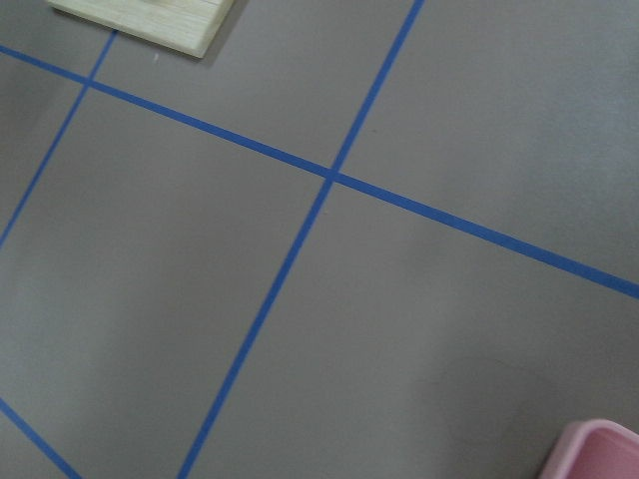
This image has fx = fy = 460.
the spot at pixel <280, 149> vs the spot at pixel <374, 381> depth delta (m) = 0.091
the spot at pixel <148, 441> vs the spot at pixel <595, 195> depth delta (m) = 0.091
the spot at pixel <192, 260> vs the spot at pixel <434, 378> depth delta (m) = 0.113
